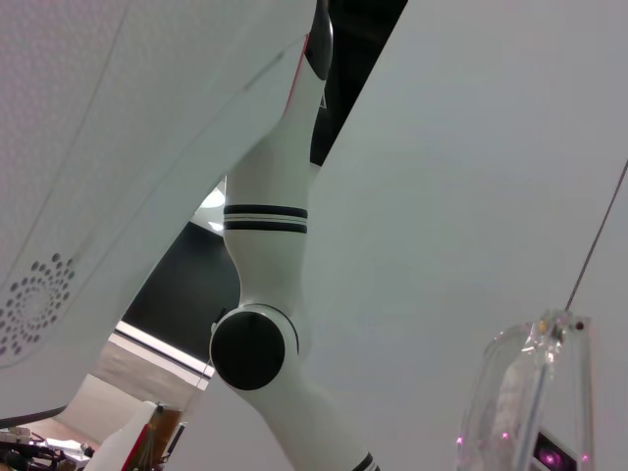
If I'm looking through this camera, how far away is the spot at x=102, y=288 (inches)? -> About 9.9 in
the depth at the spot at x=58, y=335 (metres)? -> About 0.234 m
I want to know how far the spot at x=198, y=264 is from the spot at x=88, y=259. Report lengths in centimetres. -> About 375.6 cm
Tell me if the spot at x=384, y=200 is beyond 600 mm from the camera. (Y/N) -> Y
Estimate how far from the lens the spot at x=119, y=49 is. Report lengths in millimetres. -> About 186 mm
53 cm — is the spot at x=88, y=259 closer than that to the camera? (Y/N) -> Y
